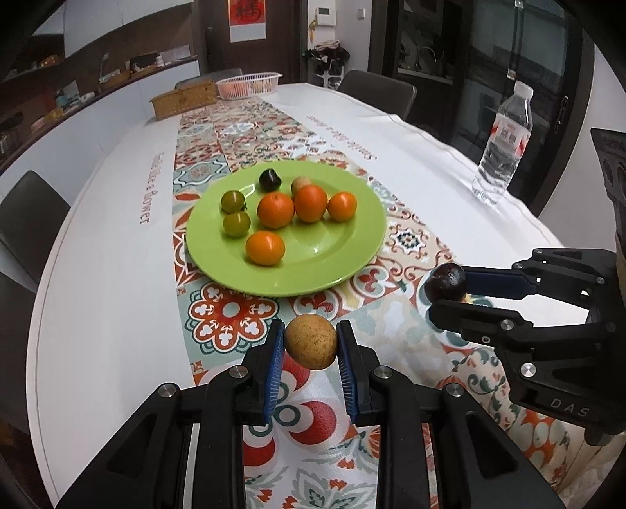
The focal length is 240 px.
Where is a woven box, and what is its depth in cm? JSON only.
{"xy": [194, 96], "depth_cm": 65.4}
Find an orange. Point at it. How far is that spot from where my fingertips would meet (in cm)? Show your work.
Where the fingertips would meet: pixel (309, 328), depth ≈ 13.1 cm
Orange: pixel (274, 211), depth ≈ 23.5 cm
Forward = object depth − fingertip depth = 23.5 − 13.1 = 10.4 cm
Right of the fingertips ≈ -3.5 cm
Down from the fingertips ≈ -9.0 cm
Total distance = √(forward² + right² + down²) = √(10.4² + (-3.5)² + (-9.0)²) = 14.2 cm
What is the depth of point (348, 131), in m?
0.463
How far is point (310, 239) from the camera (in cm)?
24.6
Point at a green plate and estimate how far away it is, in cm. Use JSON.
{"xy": [324, 251], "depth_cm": 23.4}
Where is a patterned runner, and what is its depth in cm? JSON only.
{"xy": [309, 458], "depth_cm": 12.7}
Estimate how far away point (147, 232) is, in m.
0.264
